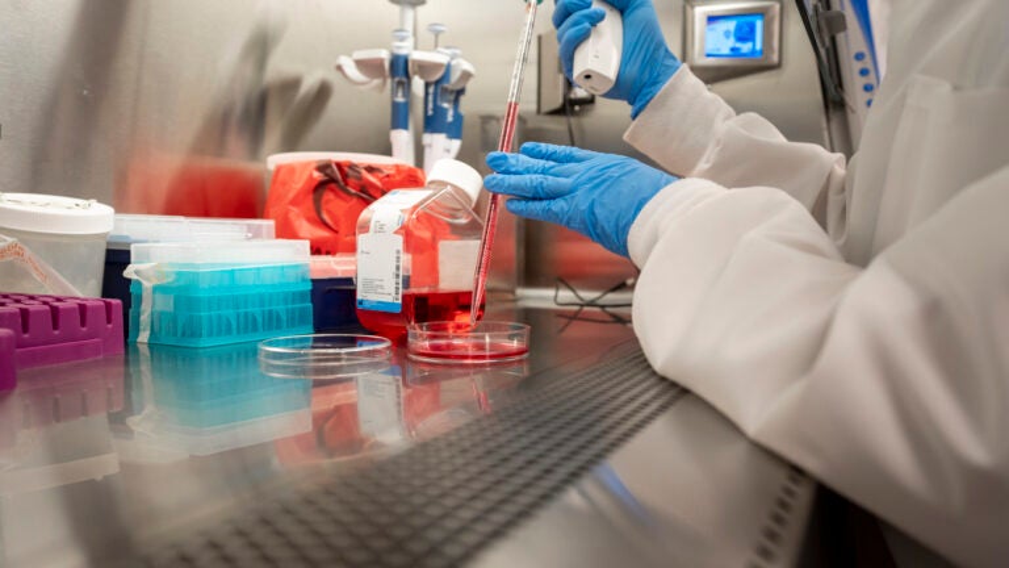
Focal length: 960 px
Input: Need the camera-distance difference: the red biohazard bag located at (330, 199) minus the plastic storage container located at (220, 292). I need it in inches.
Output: Roughly 9 in farther from the camera.
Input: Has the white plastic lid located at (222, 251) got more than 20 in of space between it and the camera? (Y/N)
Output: Y
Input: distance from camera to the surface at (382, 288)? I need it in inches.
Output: The camera is 29 in from the surface at (382, 288).
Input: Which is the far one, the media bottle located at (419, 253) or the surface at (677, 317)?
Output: The media bottle located at (419, 253) is farther.
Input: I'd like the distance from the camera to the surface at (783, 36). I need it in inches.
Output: The depth is 48 in.
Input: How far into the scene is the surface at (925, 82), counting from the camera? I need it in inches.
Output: Around 21 in.
